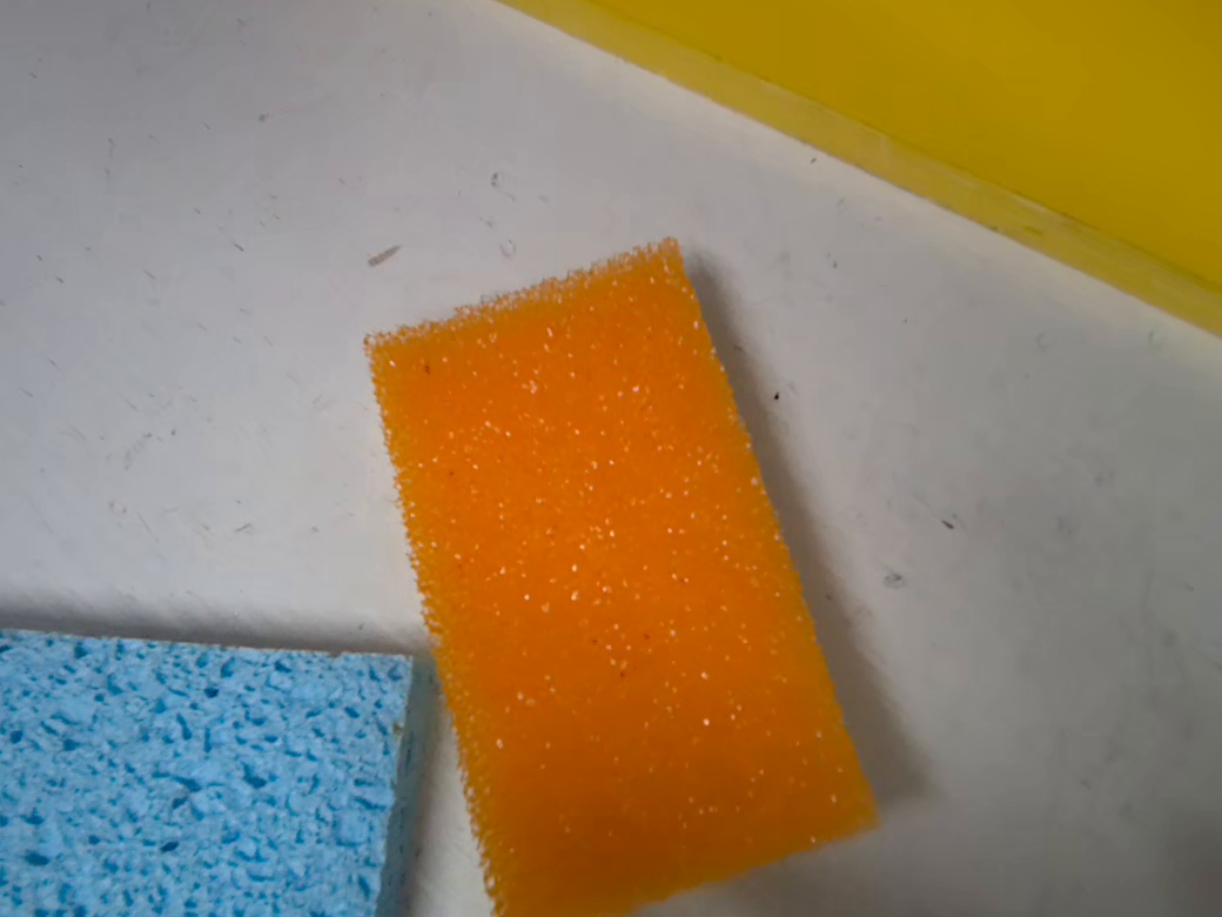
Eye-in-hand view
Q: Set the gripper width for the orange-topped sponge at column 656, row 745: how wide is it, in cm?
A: 6.7 centimetres
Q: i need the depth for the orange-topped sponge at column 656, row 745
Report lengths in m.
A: 0.141 metres
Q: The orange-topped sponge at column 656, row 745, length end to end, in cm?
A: 11.2 centimetres
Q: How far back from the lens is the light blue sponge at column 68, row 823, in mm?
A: 147 millimetres
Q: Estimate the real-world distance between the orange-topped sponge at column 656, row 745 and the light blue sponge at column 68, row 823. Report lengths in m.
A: 0.110 metres
